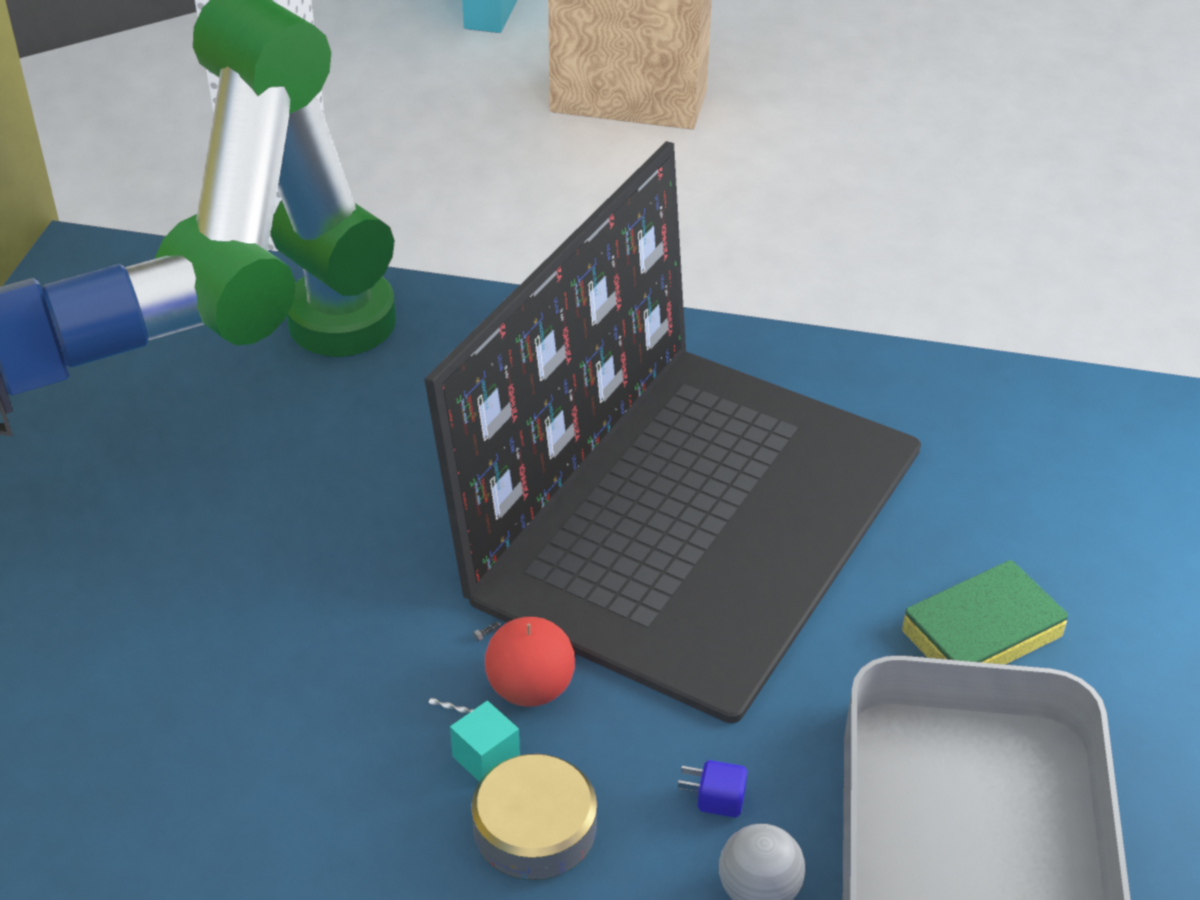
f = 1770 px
Prompt: Is the sponge near column 986, row 618 in excess of 2 meters from the lens?
Response: no

Prompt: Would the laptop near column 646, row 468 be farther from the viewpoint than the ball near column 761, row 864?
Response: yes

Prompt: Which one's further back, pixel column 1084, row 122 or the can near column 534, row 816? Use a full sentence.
Response: Checking pixel column 1084, row 122 against the can near column 534, row 816, the farther from the camera turns out to be pixel column 1084, row 122.

Prompt: Guess how far pixel column 1033, row 304 is from the lens. Use a full sentence.
Response: In this image, the depth of pixel column 1033, row 304 is roughly 2.71 meters.

Prompt: Which is further into the scene, pixel column 878, row 130 or pixel column 348, row 231? Use a full sentence.
Response: Of the two, pixel column 878, row 130 and pixel column 348, row 231, the farther is pixel column 878, row 130.

Prompt: Find the depth of pixel column 811, row 592. Use a full sentence.
Response: From the lens, pixel column 811, row 592 is about 1.38 meters away.

Prompt: Looking at this photo, would you say pixel column 518, row 781 is nearer to the camera than pixel column 770, row 388?
Response: yes

